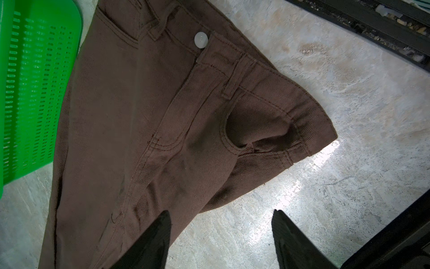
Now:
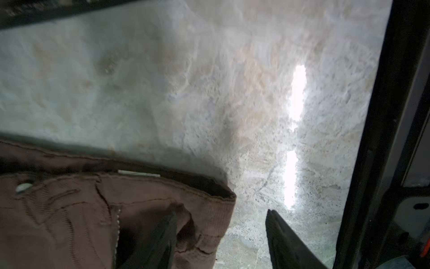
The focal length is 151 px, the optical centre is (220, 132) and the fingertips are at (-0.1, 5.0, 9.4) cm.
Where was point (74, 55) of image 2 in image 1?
[294, 31]
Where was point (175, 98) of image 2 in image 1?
[328, 93]
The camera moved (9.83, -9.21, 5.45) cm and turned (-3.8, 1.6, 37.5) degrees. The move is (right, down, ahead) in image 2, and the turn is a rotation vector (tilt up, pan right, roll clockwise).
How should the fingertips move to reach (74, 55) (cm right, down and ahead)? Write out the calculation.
In image 1: (294, 31)
Lens distortion: small
With the camera's turn undone = (294, 31) rotated by (3.8, -1.6, -37.5) degrees = (210, -8)
Parallax in x = 210 - 74 = 136 px
Pixels from centre = 210 - 220 = -10 px
Depth = (focal length · move right - pixels from centre · move ahead) / parallax = (151 · 9.83 - (-10) · 5.45) / 136 = (1484.33 - (-54.5)) / 136 = 1538.83 / 136 = 11.3 cm
Right of the camera ≈ -11.0 cm
Down from the camera ≈ -5.4 cm
Offset = (right, down, depth) - fingertips = (-11.0, -5.4, 11.3) - (-0.1, 5.0, 9.4) = (-10.9, -10.4, 1.9) cm
If I closed now, would that point be between the fingertips? no
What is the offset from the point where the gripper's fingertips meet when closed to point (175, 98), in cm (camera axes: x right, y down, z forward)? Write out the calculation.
In image 1: (328, 93)
Lens distortion: small
With the camera's turn undone = (328, 93) rotated by (3.8, -1.6, -37.5) degrees = (276, 26)
Parallax in x = 276 - 175 = 101 px
Pixels from centre = 276 - 220 = 56 px
Depth = (focal length · move right - pixels from centre · move ahead) / parallax = (151 · 9.83 - 56 · 5.45) / 101 = (1484.33 - 305.2) / 101 = 1179.13 / 101 = 11.7 cm
Right of the camera = (x - centre x) · depth / focal length = (175 - 220) · 11.7 / 151 = -3.5 cm
Down from the camera = (y - centre y) · depth / focal length = (98 - 132) · 11.7 / 151 = -2.6 cm
Offset = (right, down, depth) - fingertips = (-3.5, -2.6, 11.7) - (-0.1, 5.0, 9.4) = (-3.4, -7.6, 2.3) cm
If I closed now, would that point be between the fingertips? no
